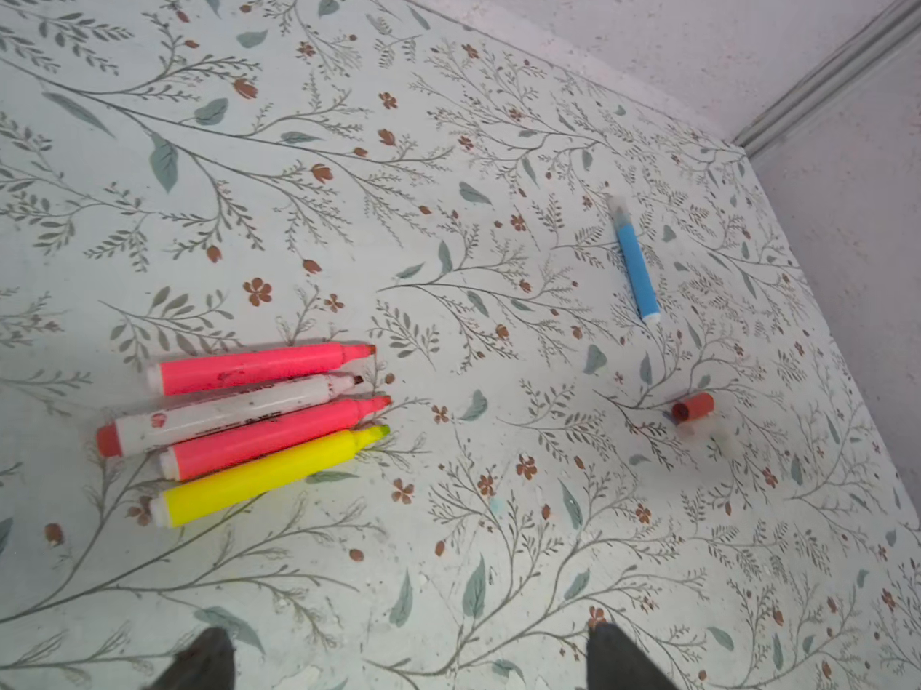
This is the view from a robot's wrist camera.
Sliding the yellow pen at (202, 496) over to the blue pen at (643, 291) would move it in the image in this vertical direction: up.
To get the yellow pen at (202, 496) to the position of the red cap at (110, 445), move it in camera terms 3.6cm left, 2.3cm up and 0.9cm back.
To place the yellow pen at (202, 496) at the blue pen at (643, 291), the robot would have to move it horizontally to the right in the image.
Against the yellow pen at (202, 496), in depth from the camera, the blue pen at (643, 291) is farther.
